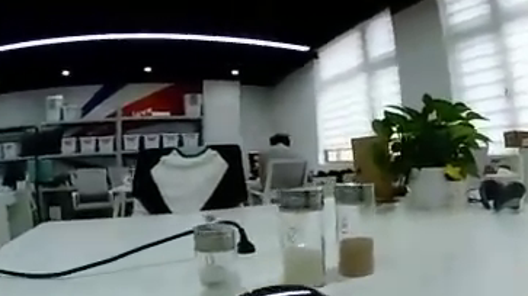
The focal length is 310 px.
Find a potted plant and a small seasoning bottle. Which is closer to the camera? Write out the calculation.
Potted plant: pixel (421, 142), depth ~ 86.3 cm
Small seasoning bottle: pixel (354, 196), depth ~ 38.6 cm
Comparison: 38.6 < 86.3
Closer: small seasoning bottle
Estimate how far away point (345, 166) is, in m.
3.950
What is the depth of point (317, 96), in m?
4.451
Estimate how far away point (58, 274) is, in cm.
34.1
